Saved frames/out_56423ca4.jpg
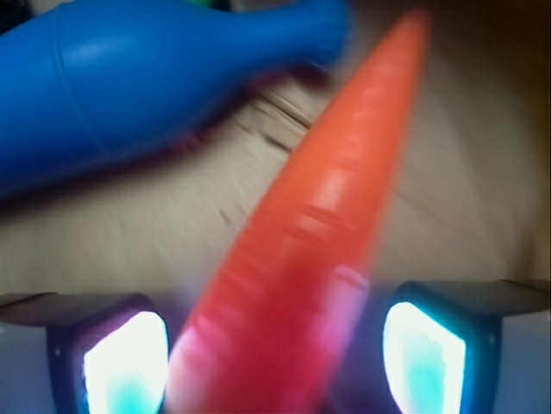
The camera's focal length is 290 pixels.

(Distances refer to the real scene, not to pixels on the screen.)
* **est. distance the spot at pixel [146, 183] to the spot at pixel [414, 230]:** 7.7 cm
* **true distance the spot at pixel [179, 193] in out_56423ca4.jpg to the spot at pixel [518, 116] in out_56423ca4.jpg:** 10.4 cm
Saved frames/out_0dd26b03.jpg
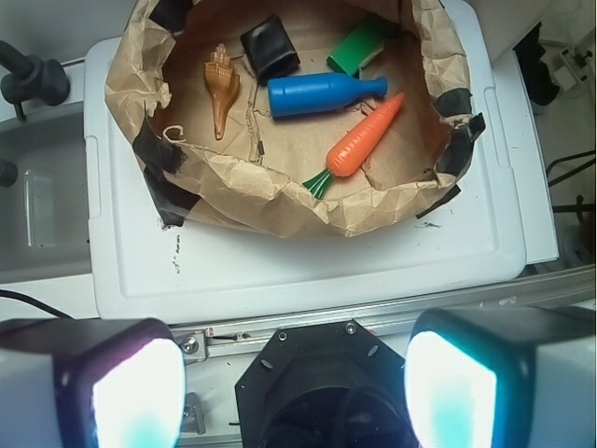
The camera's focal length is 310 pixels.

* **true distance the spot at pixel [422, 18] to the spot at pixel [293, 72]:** 13.0 cm
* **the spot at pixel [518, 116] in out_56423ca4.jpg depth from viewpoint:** 7.8 cm
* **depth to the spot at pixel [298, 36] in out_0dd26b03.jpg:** 29.9 cm
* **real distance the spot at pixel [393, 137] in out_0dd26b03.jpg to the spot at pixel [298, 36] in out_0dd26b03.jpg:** 13.8 cm
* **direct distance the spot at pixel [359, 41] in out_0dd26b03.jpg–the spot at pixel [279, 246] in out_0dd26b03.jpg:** 21.0 cm
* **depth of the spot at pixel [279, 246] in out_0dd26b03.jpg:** 28.4 cm
